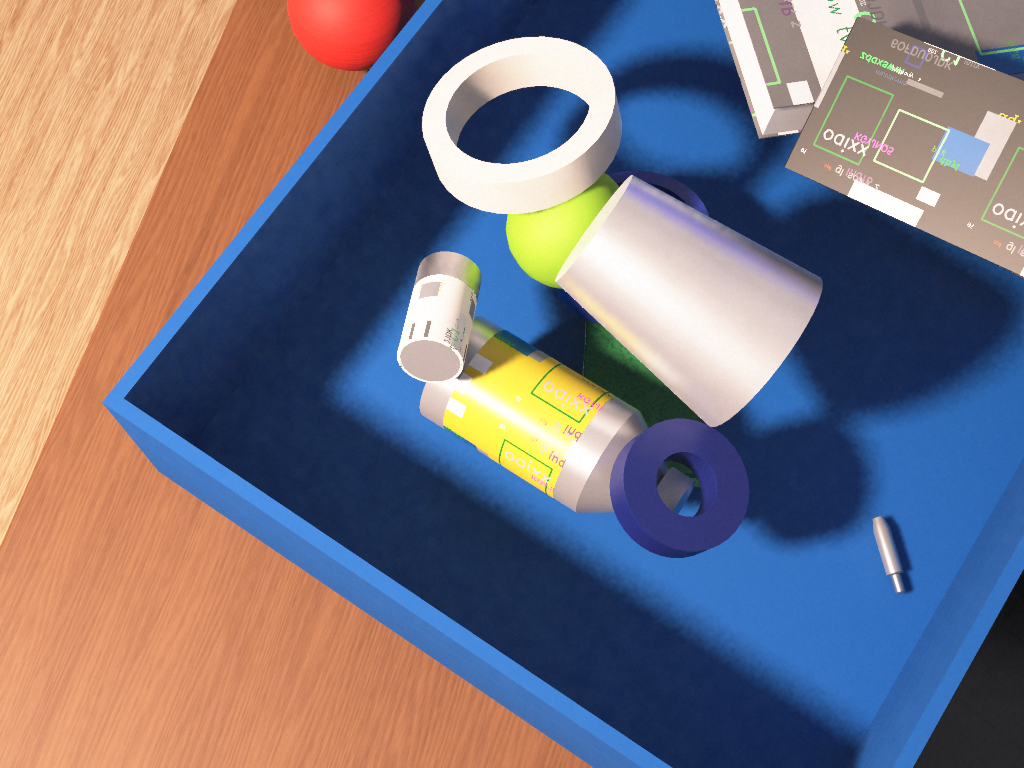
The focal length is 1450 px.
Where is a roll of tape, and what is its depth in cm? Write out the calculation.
Position in the image: (542, 173)
Edges: (431, 156), (615, 94)
Size in pixels = √((615 - 431)² + (156 - 94)²) = 194 px
Real size ≈ 9.8 cm
Distance from the camera = focal length · real size / size in pixels = 1450 · 9.8 / 194 = 73.2 cm
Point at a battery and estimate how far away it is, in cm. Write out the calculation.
Position in the image: (440, 318)
Edges: (424, 381), (456, 253)
Size in pixels = √((456 - 424)² + (381 - 253)²) = 132 px
Real size ≈ 6.8 cm
Distance from the camera = focal length · real size / size in pixels = 1450 · 6.8 / 132 = 74.7 cm
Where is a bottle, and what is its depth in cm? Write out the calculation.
Position in the image: (542, 421)
Edges: (507, 468), (569, 368)
Size in pixels = √((569 - 507)² + (468 - 368)²) = 118 px
Real size ≈ 6.0 cm
Distance from the camera = focal length · real size / size in pixels = 1450 · 6.0 / 118 = 73.7 cm
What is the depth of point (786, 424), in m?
0.808
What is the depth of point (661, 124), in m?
0.870
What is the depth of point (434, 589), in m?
0.776
